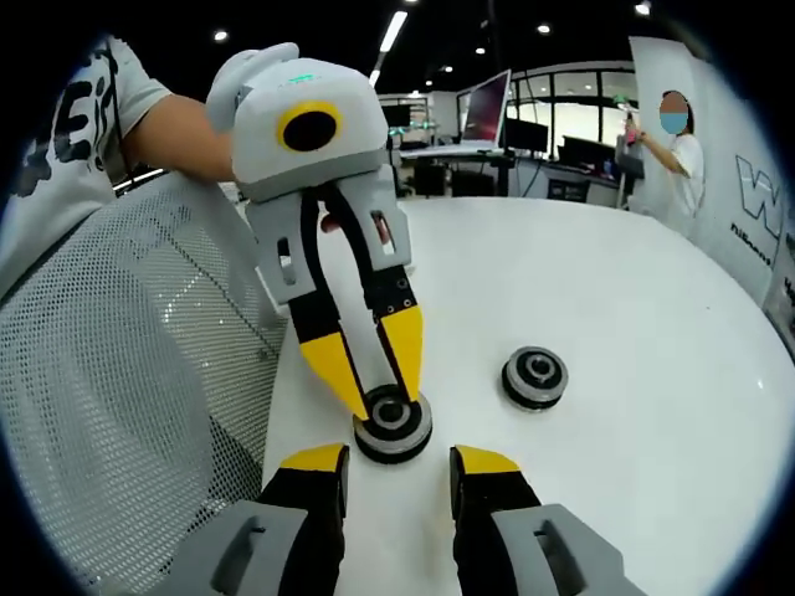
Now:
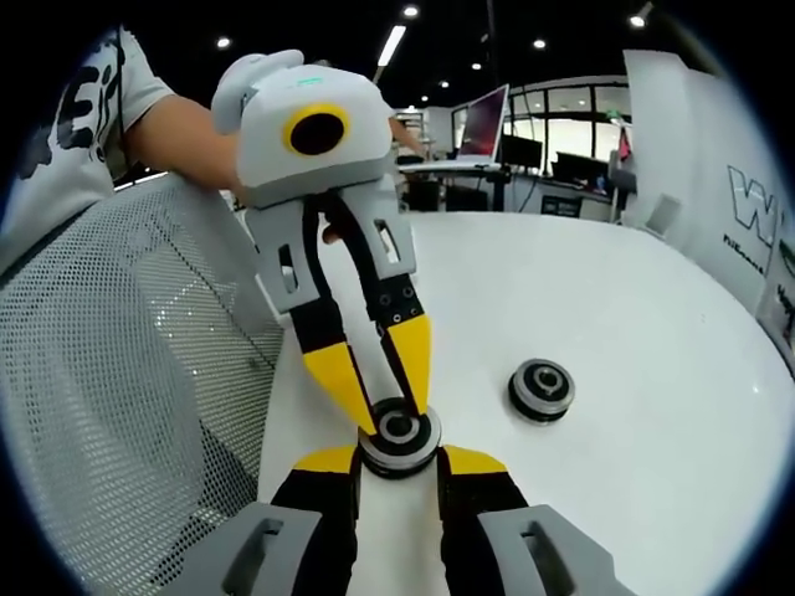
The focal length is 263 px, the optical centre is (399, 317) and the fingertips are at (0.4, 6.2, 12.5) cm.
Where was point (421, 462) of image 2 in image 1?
[412, 446]
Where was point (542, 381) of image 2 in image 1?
[534, 369]
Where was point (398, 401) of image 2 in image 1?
[391, 388]
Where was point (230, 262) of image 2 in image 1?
[233, 253]
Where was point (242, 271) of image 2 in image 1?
[245, 262]
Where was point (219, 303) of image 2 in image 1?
[224, 297]
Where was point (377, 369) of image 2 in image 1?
[372, 357]
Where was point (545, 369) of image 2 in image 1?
[538, 357]
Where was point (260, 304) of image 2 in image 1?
[262, 295]
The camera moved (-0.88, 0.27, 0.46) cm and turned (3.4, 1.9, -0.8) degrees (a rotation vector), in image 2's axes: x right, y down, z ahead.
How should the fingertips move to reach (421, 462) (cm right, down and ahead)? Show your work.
Same point in image 1: (412, 446)
Lens distortion: too large to triangulate
Estimated depth ≈ 11.0 cm
Right of the camera ≈ 1.0 cm
Down from the camera ≈ 6.8 cm
From the fingertips = (right, down, depth) - fingertips = (1.0, 6.8, 11.0) - (0.4, 6.2, 12.5) = (0.6, 0.6, -1.5) cm
Between the fingers? yes
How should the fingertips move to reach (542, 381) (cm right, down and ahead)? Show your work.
Same point in image 1: (534, 369)
Lens distortion: too large to triangulate
Estimated depth ≈ 13.7 cm
Right of the camera ≈ 8.5 cm
Down from the camera ≈ 3.8 cm
From the fingertips = (right, down, depth) - fingertips = (8.5, 3.8, 13.7) - (0.4, 6.2, 12.5) = (8.1, -2.4, 1.2) cm
Between the fingers? no
